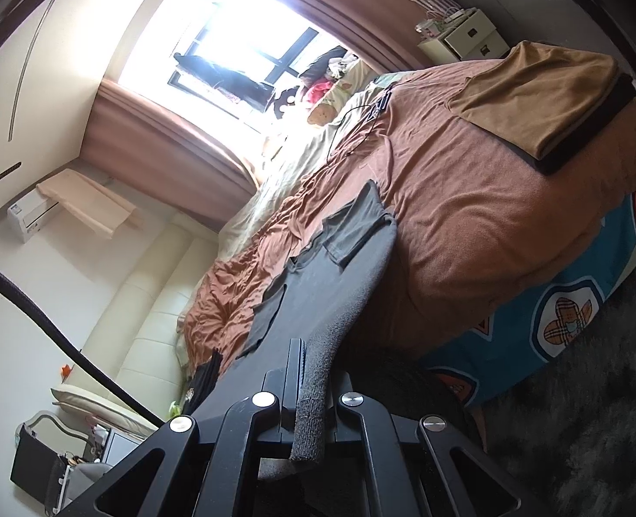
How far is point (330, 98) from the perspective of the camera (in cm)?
174.2

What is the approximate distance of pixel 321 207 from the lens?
0.984 meters

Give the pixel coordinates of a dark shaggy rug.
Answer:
(591, 441)

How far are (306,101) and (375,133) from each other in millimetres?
1365

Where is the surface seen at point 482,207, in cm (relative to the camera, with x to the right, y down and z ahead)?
(20.8, -6.8, 29.8)

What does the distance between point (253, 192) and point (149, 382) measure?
1532mm

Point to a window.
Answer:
[240, 51]

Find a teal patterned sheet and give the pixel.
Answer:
(570, 315)

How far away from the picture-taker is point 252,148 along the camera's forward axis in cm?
202.3

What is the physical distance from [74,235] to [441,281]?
2.302m

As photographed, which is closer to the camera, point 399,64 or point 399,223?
point 399,223

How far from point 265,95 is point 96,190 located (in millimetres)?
1568

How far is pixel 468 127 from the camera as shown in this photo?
1.368 feet

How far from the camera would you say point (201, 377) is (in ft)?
2.947

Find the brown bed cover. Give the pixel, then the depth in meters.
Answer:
(474, 220), 0.300 meters

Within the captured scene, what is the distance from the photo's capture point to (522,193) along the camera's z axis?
24.8 centimetres

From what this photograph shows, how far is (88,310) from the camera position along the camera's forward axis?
1.252 m

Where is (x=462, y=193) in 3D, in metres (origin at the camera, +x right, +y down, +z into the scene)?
(0.206, -0.096, 0.346)

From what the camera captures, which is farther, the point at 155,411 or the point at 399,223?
the point at 155,411

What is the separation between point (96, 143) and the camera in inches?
66.42
